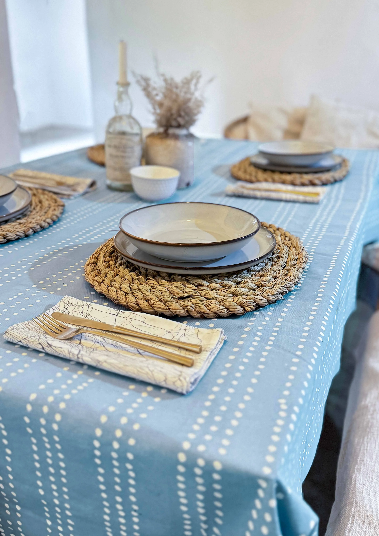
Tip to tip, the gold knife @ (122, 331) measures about 0.21 meters.
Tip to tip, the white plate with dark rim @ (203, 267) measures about 0.24 meters.
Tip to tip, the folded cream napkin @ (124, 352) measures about 0.27 meters.
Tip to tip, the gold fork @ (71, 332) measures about 0.23 meters.
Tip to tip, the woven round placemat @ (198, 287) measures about 0.32 meters.
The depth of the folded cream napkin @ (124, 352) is 0.95 meters.
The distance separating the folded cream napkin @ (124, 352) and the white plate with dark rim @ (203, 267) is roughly 0.23 meters.
